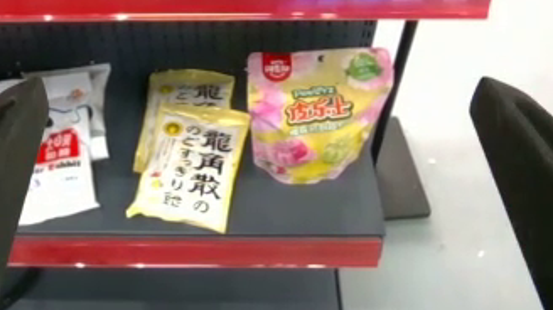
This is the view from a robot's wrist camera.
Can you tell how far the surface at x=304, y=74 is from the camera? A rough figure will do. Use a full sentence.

The depth of the surface at x=304, y=74 is 0.67 metres.

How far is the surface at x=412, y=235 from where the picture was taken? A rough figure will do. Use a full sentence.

The estimated depth of the surface at x=412, y=235 from the camera is 1.46 metres.

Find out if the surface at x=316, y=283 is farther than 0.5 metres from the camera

Yes.

